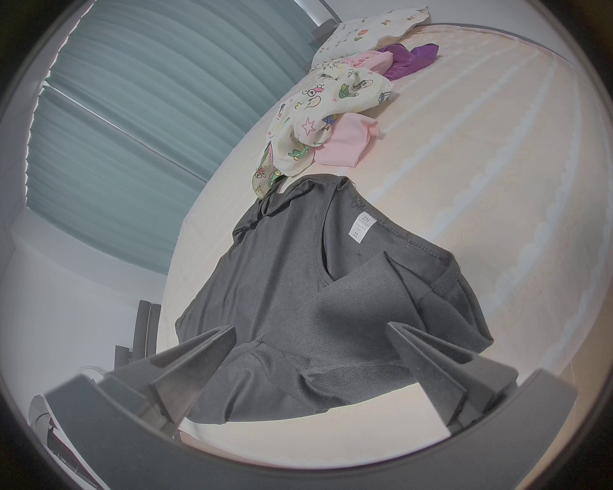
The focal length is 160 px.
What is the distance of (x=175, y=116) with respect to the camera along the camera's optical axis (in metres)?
0.89

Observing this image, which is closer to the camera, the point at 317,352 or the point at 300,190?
the point at 317,352

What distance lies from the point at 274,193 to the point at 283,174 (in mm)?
48

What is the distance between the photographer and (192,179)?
1.33 metres

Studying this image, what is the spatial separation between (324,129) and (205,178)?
159.8 cm

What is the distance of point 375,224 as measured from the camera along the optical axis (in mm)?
162

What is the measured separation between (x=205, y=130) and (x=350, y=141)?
1.50 m

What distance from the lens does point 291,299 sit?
0.630 feet

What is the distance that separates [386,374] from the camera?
9.8cm

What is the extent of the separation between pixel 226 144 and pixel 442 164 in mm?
1600

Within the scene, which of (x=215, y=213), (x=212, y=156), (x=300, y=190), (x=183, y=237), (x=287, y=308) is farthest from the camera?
(x=212, y=156)

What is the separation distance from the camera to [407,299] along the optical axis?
104 mm

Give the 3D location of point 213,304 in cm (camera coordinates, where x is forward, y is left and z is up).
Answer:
(30.2, 19.0, -12.0)

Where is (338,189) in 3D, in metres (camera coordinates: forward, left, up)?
(0.203, -0.041, 0.071)

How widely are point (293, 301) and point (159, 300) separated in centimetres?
261.6

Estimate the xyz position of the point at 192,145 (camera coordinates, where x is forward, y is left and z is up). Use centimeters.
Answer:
(112.3, 99.2, 86.7)

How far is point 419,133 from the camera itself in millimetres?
167

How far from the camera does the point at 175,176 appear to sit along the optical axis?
48.99 inches

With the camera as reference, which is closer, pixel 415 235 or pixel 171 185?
pixel 415 235

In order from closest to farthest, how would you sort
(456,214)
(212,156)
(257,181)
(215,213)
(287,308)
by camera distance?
1. (456,214)
2. (287,308)
3. (257,181)
4. (215,213)
5. (212,156)

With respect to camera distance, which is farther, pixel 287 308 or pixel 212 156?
pixel 212 156

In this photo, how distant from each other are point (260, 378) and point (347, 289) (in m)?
0.16

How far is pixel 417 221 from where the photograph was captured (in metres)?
0.14
